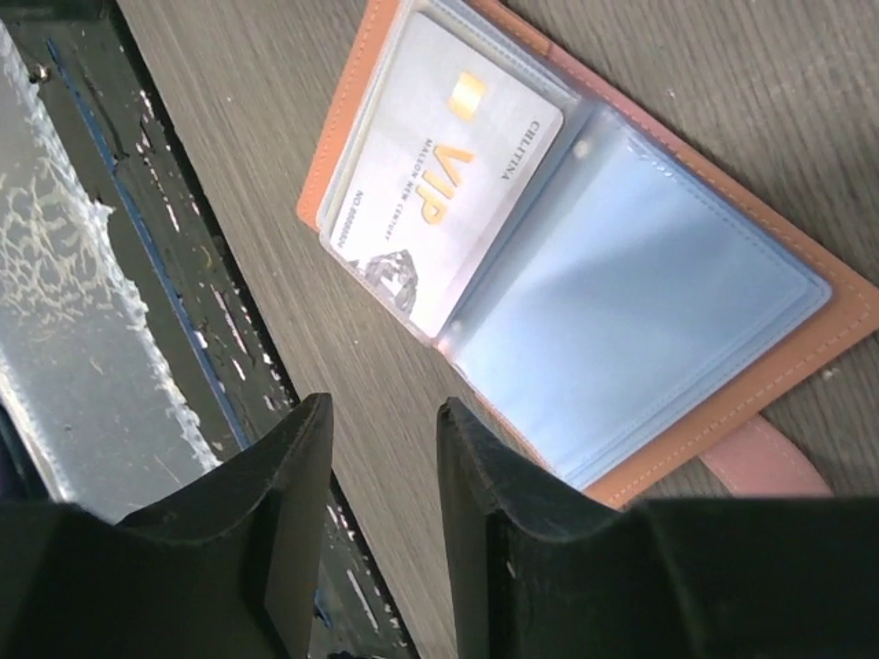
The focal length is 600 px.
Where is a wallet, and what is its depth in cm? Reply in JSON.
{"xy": [624, 298], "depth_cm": 15.9}
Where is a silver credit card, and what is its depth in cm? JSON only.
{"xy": [462, 129], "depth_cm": 16.6}
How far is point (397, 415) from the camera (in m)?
0.250
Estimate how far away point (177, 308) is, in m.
0.337
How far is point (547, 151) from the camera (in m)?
0.153
